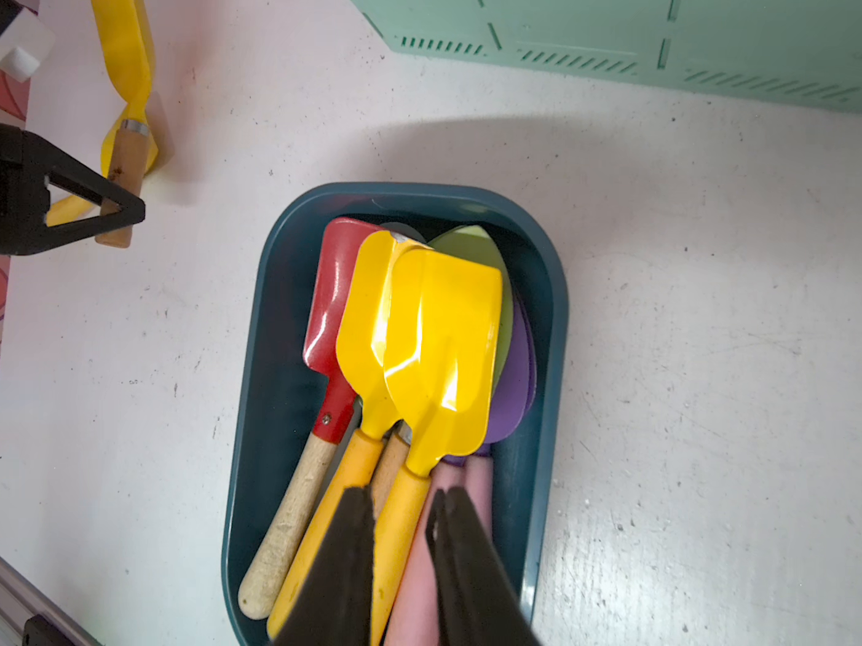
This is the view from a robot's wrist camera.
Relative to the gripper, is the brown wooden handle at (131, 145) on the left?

Yes.

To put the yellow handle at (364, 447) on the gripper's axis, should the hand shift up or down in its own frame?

down

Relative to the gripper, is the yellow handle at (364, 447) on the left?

Yes.

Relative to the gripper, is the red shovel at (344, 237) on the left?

Yes.

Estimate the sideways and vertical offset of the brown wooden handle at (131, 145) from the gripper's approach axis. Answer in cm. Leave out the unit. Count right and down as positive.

-22.6, -2.8

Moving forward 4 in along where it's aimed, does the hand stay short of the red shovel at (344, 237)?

Yes.

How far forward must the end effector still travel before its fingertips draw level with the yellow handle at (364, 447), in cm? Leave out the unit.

9.6

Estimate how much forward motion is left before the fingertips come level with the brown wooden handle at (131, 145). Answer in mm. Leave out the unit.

272

